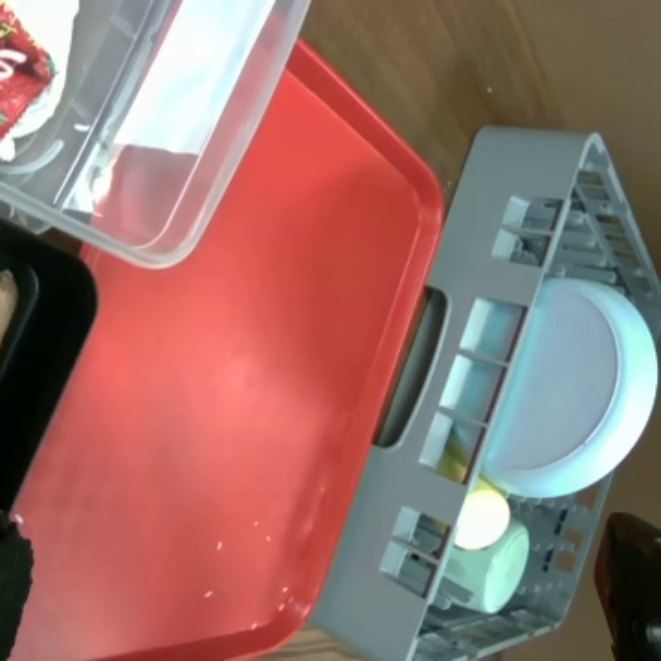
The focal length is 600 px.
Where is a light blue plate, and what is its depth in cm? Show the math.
Location: (579, 388)
Edge pixels: (543, 497), (616, 291)
Size in pixels = √((616 - 543)² + (497 - 291)²) = 219 px
True size ≈ 16.2 cm
Distance = focal length · true size / size in pixels = 600 · 16.2 / 219 = 44.4 cm
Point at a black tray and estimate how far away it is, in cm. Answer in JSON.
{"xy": [39, 303], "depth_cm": 28.1}
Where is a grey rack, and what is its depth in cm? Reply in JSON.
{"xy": [533, 221], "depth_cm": 49.9}
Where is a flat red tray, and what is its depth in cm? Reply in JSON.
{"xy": [259, 369], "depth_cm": 40.6}
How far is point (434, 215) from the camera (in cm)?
49.8
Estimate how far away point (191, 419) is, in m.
0.372
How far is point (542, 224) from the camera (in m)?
0.492
